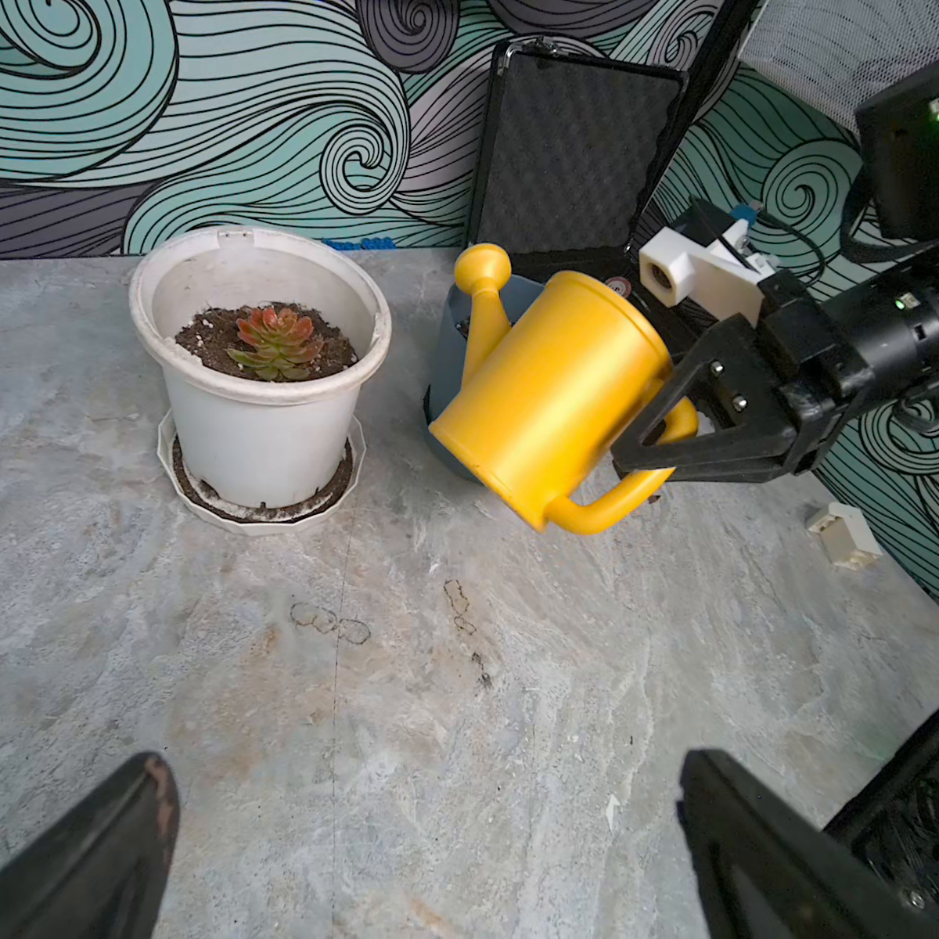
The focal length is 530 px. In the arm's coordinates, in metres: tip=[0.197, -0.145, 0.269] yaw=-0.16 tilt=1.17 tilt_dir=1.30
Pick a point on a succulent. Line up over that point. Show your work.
Succulent: pixel (278, 337)
Spot straight below the gripper: (310, 885)
Error right in the image ≈ -0.070 m
Error up in the image ≈ 0.288 m
Image right, in the arm's axes = (cos(yaw), sin(yaw)) = (cos(-0.16), sin(-0.16)) = (0.987, -0.159)
Image up, in the arm's axes = (-sin(yaw), cos(yaw)) = (0.159, 0.987)
Move = error right × image right + error up × image up = -0.070 × (0.987, -0.159) + 0.288 × (0.159, 0.987) = (-0.023, 0.295) m
Goal = tip + move = (0.197, -0.145) + (-0.023, 0.295) = (0.174, 0.150) m
Distance to move = √((-0.023)² + 0.295²) = 0.296 m
Already lined up (within 0.02 m)? 0.296 ≥ 0.02, so no
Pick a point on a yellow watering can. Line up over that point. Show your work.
Yellow watering can: pixel (566, 373)
Spot straight below the gripper: (310, 885)
Error right in the image ≈ 0.094 m
Error up in the image ≈ 0.200 m
Image right, in the arm's axes = (cos(yaw), sin(yaw)) = (cos(-0.16), sin(-0.16)) = (0.987, -0.159)
Image up, in the arm's axes = (-sin(yaw), cos(yaw)) = (0.159, 0.987)
Move = error right × image right + error up × image up = 0.094 × (0.987, -0.159) + 0.200 × (0.159, 0.987) = (0.125, 0.182) m
Goal = tip + move = (0.197, -0.145) + (0.125, 0.182) = (0.322, 0.037) m
Distance to move = √(0.125² + 0.182²) = 0.221 m
Already lined up (within 0.02 m)? 0.221 ≥ 0.02, so no
